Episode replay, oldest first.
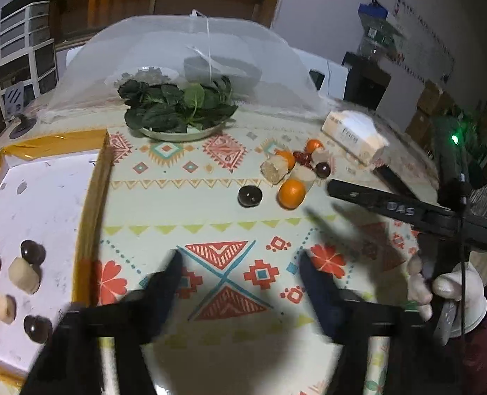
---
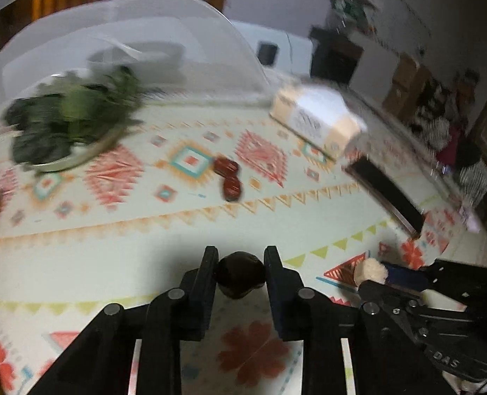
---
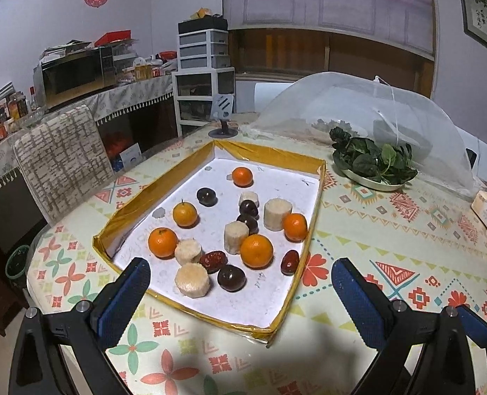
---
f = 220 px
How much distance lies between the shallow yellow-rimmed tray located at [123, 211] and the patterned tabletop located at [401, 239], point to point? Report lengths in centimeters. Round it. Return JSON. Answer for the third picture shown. {"result_cm": 40}
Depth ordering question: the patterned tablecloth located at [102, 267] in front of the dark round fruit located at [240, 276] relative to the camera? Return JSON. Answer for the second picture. {"result": false}
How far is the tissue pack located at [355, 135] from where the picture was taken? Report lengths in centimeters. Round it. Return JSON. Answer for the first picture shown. {"result_cm": 40}
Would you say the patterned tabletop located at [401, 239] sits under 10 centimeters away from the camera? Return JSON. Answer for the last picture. {"result": false}
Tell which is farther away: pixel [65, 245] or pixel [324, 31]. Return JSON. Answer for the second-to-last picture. {"result": "pixel [324, 31]"}
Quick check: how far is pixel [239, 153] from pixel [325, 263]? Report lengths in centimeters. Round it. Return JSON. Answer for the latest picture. {"result_cm": 27}
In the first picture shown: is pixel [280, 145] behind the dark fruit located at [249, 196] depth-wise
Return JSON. {"result": true}
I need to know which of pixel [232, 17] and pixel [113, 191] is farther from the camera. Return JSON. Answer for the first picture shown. {"result": "pixel [232, 17]"}
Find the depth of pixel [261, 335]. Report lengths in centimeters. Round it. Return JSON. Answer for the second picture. {"result_cm": 14}
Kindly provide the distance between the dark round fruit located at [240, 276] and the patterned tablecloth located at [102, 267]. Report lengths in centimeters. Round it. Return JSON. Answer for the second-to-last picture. {"result_cm": 12}
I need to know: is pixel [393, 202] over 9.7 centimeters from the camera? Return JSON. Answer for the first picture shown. {"result": true}
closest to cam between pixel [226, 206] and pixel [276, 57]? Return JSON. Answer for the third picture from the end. {"result": "pixel [226, 206]"}
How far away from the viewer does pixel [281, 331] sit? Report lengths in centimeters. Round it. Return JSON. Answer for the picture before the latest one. {"result_cm": 6}
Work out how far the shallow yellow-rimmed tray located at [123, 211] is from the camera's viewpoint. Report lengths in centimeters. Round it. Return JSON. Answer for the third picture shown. {"result_cm": 25}
